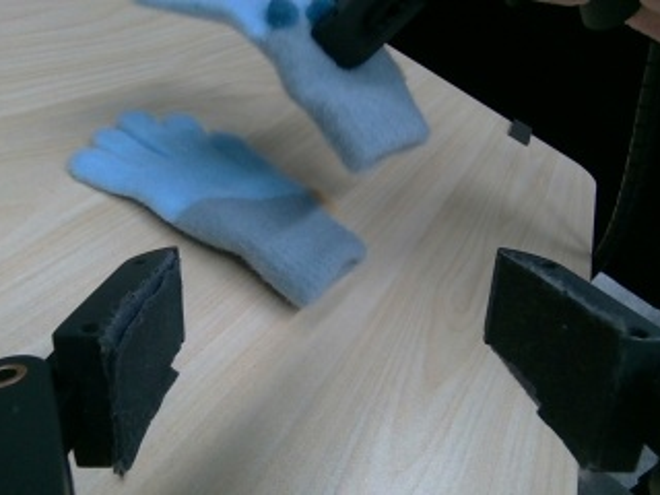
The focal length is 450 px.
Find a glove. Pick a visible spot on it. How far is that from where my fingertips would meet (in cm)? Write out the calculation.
Where the fingertips would meet: pixel (335, 277), depth ≈ 11.4 cm
Glove: pixel (188, 170), depth ≈ 20.7 cm
Ahead = object depth - fingertip depth = 20.7 - 11.4 = 9.3 cm
Right of the fingertips ≈ -6.0 cm
Down from the fingertips ≈ -4.3 cm
Distance = √(ahead² + right² + down²) = √(9.3² + (-6.0)² + (-4.3)²) = 11.9 cm
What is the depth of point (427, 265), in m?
0.241
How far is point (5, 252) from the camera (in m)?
0.158
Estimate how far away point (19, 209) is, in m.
0.172
